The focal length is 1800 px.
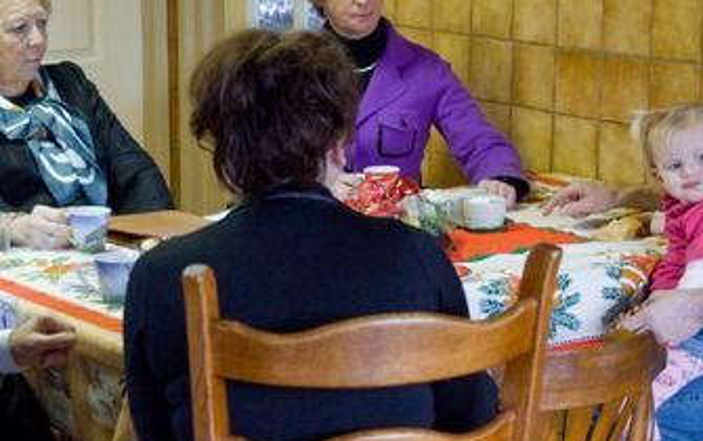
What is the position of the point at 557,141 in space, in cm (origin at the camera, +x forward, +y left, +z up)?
(422, -48, 18)

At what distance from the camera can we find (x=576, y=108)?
4.15 m

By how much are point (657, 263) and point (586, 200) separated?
0.41 meters

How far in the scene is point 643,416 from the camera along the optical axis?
2.75m

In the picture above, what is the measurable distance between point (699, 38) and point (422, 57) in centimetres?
65

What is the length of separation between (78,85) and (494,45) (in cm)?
109

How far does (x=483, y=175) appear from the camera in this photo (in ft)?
12.8

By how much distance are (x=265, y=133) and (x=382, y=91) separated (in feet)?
6.24

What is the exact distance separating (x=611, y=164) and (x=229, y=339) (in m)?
2.23

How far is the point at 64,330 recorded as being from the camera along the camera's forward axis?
2.69m

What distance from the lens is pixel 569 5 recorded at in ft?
13.5

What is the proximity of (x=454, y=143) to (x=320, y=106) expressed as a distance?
73.8 inches

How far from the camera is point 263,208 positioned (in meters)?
2.15

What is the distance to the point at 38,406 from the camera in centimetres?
296

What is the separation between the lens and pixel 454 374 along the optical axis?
2040 millimetres

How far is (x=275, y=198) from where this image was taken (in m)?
2.16

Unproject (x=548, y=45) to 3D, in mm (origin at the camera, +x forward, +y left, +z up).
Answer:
(4201, -457, 406)

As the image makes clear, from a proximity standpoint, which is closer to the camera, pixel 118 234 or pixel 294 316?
pixel 294 316

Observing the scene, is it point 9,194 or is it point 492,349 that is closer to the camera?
point 492,349

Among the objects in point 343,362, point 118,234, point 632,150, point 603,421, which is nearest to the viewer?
point 343,362

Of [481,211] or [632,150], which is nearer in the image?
[481,211]

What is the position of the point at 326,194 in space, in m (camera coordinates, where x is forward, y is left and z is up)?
(2.19, 0.03, 0.03)

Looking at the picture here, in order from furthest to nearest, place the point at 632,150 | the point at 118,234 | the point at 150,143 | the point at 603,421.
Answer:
the point at 150,143 > the point at 632,150 > the point at 118,234 > the point at 603,421
